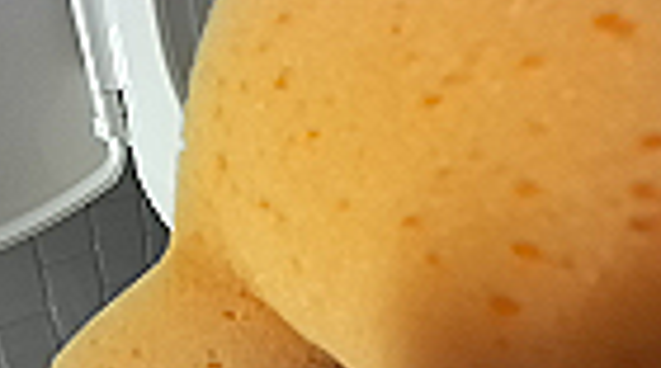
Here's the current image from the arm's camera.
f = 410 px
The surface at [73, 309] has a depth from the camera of 26 in.
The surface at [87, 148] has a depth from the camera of 14 in.
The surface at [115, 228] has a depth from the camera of 26 in.
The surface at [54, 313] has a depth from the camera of 25 in.
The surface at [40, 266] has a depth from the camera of 23 in.
